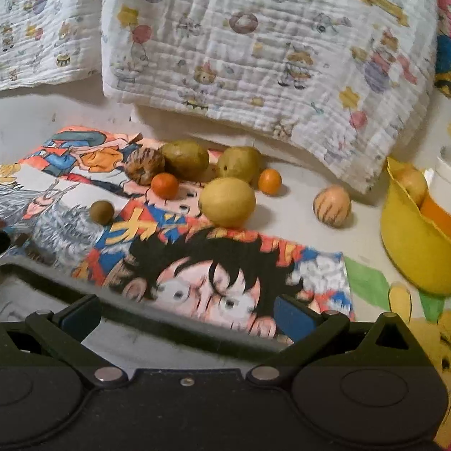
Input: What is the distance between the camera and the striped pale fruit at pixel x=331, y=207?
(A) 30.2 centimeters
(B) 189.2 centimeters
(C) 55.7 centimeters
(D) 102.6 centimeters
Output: A
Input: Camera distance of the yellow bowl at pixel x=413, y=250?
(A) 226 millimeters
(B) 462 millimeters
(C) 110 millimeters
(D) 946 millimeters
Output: A
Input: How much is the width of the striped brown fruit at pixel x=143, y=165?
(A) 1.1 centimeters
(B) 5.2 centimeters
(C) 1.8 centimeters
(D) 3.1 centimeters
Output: B
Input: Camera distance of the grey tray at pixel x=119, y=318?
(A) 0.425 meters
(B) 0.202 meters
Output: B
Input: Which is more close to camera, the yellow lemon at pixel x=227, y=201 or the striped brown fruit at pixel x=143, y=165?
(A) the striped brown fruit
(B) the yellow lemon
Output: B
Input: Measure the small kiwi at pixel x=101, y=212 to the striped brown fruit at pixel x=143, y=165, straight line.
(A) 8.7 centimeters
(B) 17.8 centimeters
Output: A
